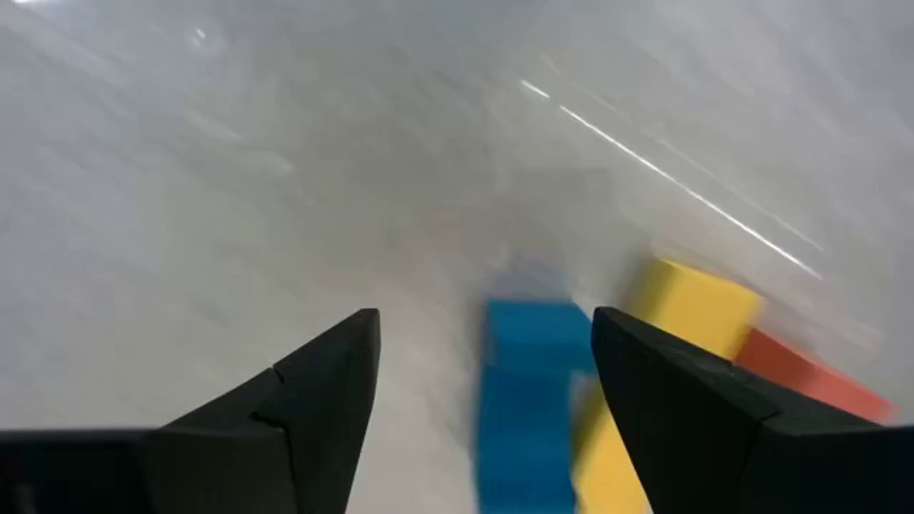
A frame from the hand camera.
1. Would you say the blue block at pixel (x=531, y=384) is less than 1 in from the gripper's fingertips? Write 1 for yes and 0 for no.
0
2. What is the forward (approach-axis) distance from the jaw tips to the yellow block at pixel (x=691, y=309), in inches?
About 1.0 in along the axis.
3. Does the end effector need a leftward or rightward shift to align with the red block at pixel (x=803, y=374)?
Right, that's it.
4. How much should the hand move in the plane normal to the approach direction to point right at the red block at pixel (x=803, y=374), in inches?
Shift 3.5 in right and 0.9 in down.
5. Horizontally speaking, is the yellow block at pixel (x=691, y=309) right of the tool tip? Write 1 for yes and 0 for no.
1
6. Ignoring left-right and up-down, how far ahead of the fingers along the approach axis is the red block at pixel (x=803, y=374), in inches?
0.6 in forward.
